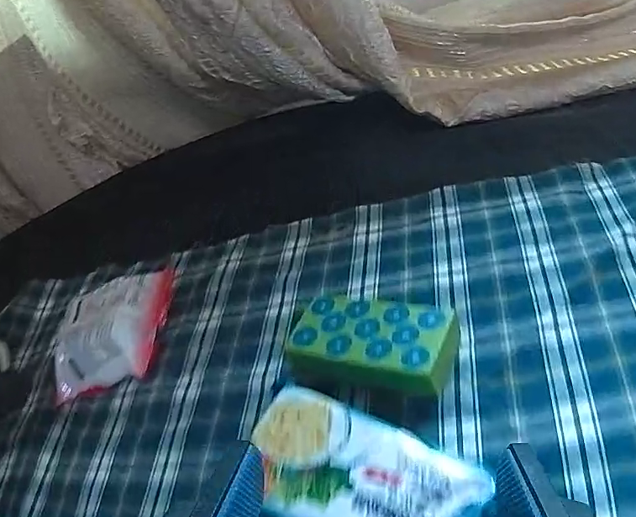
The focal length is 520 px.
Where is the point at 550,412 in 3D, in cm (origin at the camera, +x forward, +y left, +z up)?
(14.6, -7.3, -4.8)

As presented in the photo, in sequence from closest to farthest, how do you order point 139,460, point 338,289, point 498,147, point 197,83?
point 139,460, point 338,289, point 498,147, point 197,83

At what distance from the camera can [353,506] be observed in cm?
12.6

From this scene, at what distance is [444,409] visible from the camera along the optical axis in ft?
0.533

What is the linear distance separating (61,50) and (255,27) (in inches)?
5.96

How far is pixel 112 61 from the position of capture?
30.8cm

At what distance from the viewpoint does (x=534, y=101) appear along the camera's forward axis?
0.280 metres

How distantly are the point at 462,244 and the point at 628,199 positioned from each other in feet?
0.264

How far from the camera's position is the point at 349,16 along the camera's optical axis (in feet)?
0.849

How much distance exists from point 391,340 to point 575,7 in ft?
0.822

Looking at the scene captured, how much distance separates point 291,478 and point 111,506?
95mm

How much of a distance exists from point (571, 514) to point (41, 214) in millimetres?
494

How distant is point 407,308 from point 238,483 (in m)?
0.101

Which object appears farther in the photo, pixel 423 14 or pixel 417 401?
pixel 423 14

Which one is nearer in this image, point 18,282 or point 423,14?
point 423,14

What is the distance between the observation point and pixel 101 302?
0.245 metres

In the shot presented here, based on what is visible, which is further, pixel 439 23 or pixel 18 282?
pixel 18 282

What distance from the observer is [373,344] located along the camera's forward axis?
17.7cm

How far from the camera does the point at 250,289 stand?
0.819ft

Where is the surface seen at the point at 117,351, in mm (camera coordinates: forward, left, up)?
(224, 93, -41)

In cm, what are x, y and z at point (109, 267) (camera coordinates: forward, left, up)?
(32.0, 13.6, -0.3)

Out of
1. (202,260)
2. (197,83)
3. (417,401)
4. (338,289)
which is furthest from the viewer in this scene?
(197,83)

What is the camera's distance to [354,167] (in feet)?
0.971
